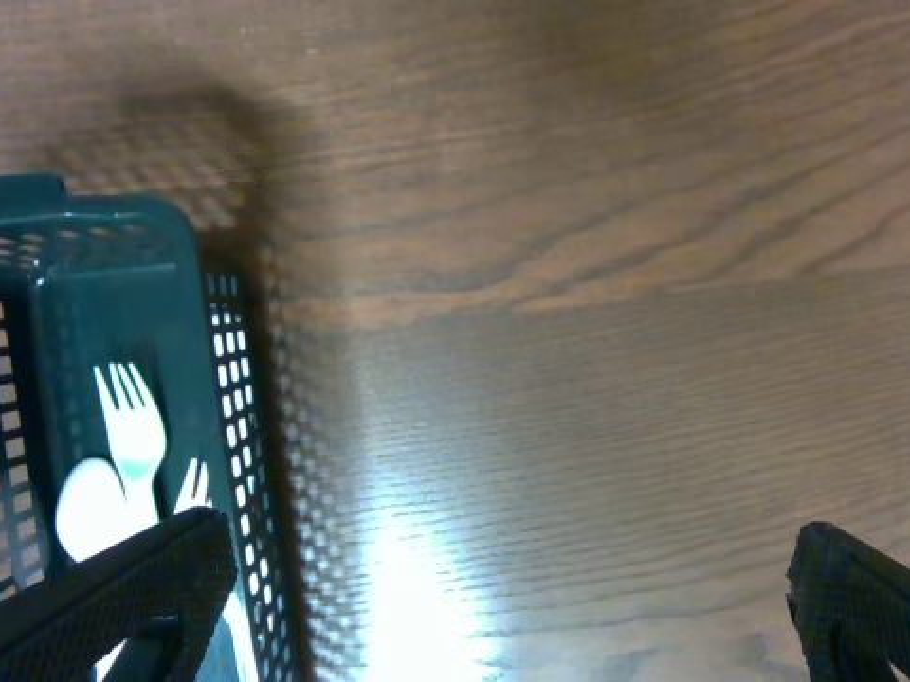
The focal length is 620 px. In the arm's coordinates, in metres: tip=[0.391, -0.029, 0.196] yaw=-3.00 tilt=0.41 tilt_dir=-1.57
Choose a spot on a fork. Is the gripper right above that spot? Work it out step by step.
Fork: pixel (129, 410)
Where the gripper would land: (483, 398)
Gap right in the picture ≈ -0.165 m
Gap up in the picture ≈ -0.004 m
Picture right, in the arm's axes = (cos(yaw), sin(yaw)) = (cos(-3.00), sin(-3.00)) = (-0.990, -0.141)
Picture up, in the arm's axes = (-sin(yaw), cos(yaw)) = (0.141, -0.990)
Move = gap right × picture right + gap up × picture up = -0.165 × (-0.990, -0.141) + (-0.004) × (0.141, -0.990) = (0.163, 0.027) m
New position = tip + move = (0.391, -0.029) + (0.163, 0.027) = (0.554, -0.002) m
Length of the move = √(0.163² + 0.027²) = 0.165 m
Lined up (within 0.02 m)? 0.165 ≥ 0.02, so no
